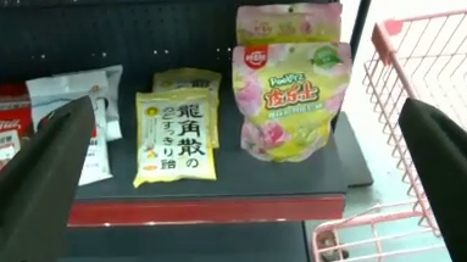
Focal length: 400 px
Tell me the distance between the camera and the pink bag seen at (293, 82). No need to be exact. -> The distance from the camera to the pink bag seen at (293, 82) is 59 cm.
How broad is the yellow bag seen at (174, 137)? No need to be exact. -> Edge to edge, the yellow bag seen at (174, 137) spans 12 cm.
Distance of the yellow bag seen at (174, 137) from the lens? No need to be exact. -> From where the picture was taken, the yellow bag seen at (174, 137) is about 68 cm away.
